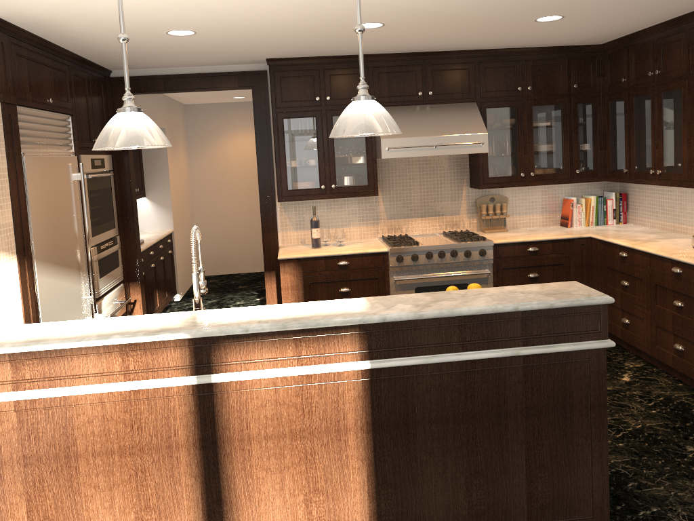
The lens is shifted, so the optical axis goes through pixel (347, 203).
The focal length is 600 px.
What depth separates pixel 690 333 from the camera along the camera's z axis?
4.03 meters

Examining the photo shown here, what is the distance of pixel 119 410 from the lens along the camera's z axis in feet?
7.63

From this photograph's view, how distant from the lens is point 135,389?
7.54 ft

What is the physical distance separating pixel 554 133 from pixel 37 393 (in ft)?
15.3

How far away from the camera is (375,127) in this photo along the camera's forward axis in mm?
2456

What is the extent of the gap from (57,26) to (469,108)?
3334 millimetres

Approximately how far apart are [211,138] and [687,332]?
6.81 meters

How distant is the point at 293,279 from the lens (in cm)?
506

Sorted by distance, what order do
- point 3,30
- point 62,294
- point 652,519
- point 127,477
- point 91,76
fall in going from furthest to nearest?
point 91,76 > point 62,294 > point 3,30 > point 652,519 > point 127,477

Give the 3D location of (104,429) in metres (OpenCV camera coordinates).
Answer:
(-0.94, 0.88, 2.32)

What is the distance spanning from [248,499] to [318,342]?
0.69 metres

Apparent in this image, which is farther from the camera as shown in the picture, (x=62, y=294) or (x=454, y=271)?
(x=454, y=271)

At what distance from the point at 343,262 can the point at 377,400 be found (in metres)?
2.68

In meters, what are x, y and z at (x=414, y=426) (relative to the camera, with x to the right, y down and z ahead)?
(0.27, 0.91, 2.44)

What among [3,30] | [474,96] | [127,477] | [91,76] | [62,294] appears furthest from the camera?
[474,96]

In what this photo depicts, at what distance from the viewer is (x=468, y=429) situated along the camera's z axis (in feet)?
8.08

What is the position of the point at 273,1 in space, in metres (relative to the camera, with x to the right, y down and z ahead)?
(-0.41, -1.11, 3.30)

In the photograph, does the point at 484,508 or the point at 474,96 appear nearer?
the point at 484,508

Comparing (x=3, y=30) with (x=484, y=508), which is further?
(x=3, y=30)

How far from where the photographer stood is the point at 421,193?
18.8 feet

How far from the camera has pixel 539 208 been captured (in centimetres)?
584

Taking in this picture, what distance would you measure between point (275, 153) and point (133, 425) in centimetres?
322

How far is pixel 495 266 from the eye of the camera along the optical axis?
5223 millimetres
